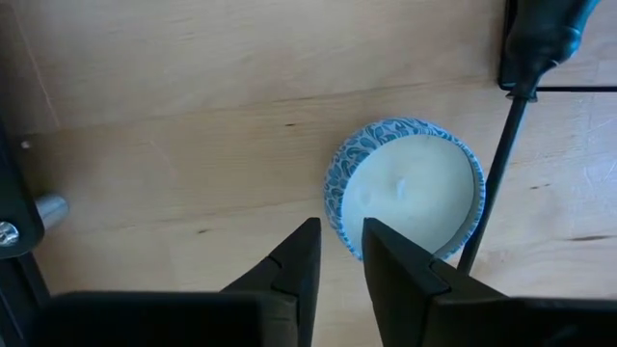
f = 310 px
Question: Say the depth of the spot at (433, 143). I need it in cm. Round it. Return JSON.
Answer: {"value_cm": 12}

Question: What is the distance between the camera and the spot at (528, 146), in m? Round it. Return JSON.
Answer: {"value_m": 0.16}

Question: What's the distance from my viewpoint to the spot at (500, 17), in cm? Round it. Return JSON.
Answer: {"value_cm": 14}

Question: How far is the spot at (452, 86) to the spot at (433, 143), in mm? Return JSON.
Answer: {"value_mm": 44}

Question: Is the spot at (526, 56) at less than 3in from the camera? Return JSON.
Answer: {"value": false}

